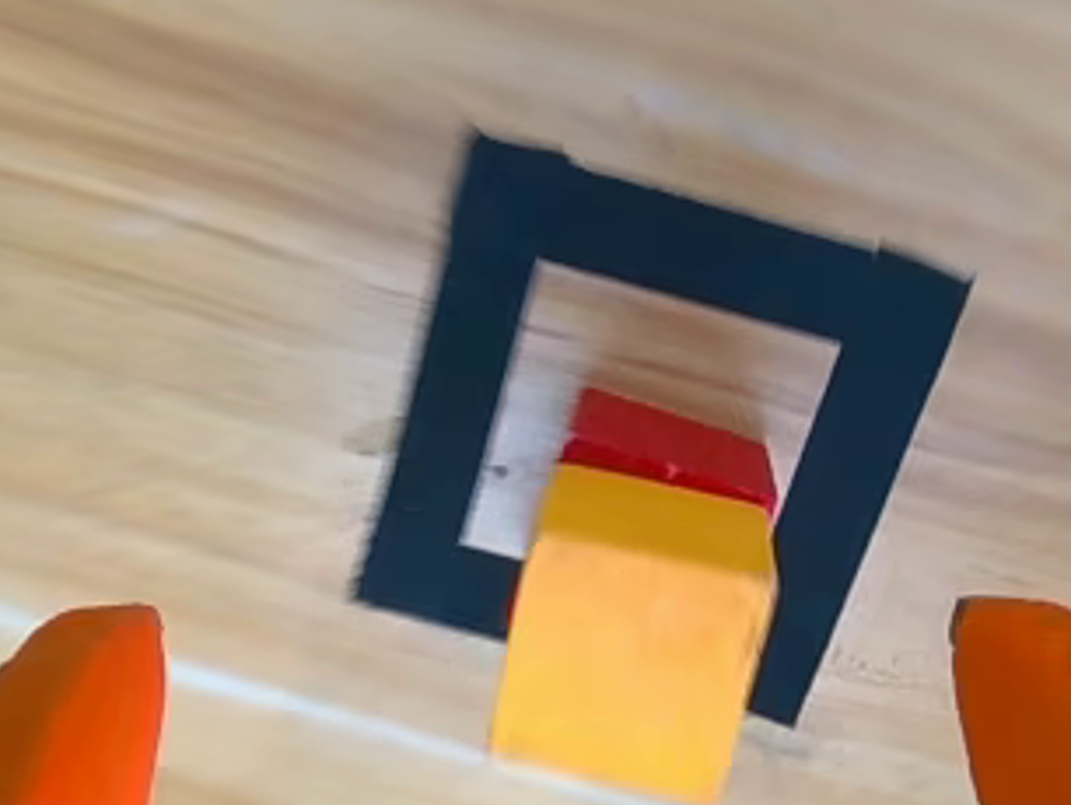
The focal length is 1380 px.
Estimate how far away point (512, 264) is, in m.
0.27
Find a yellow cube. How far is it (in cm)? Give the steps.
Position in the image: (642, 603)
Endpoints: (603, 777), (671, 488)
Size in pixels = √((671 − 603)² + (777 − 488)²) = 297 px
Physical size ≈ 5.0 cm
Distance from the camera = focal length × physical size ÷ size in pixels = 1380 × 5.0 ÷ 297 = 23.2 cm
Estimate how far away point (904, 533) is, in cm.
28.5
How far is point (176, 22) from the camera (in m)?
0.27
